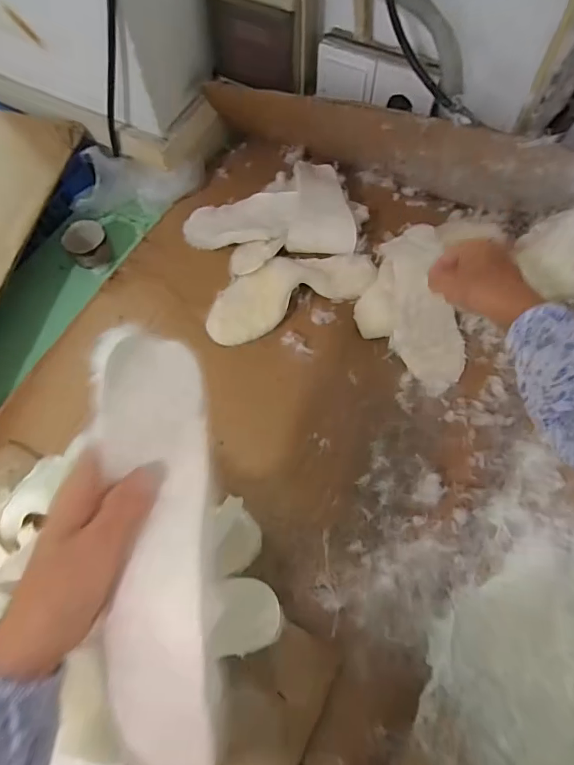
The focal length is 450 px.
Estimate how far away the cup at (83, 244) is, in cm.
65.4
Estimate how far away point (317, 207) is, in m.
0.65
